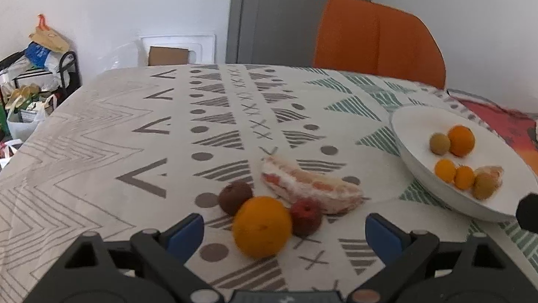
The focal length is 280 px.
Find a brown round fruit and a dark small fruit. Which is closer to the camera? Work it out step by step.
Brown round fruit: at (440, 143), depth ≈ 29.0 cm
Dark small fruit: at (238, 192), depth ≈ 18.8 cm
Compare the depths: 18.8 < 29.0
Closer: dark small fruit
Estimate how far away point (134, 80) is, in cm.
37.0
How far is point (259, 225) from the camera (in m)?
0.152
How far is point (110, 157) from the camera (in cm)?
21.6
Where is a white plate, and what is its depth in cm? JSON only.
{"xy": [413, 123], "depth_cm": 30.9}
